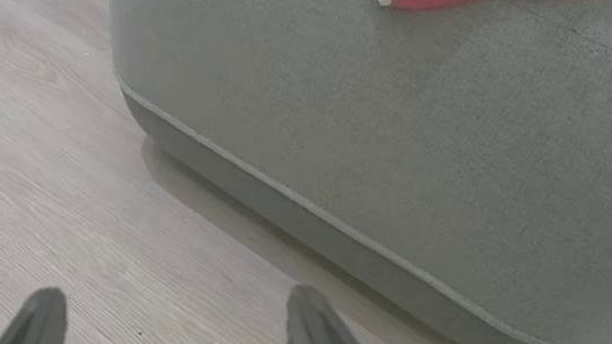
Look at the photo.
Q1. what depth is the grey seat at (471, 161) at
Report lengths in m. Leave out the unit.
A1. 0.462

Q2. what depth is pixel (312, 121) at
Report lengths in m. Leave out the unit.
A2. 0.513

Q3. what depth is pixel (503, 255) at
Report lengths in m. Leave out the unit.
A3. 0.483

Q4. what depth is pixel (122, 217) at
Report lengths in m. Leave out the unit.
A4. 0.648

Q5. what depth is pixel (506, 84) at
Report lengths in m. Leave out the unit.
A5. 0.432

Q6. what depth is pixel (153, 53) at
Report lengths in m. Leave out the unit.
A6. 0.577

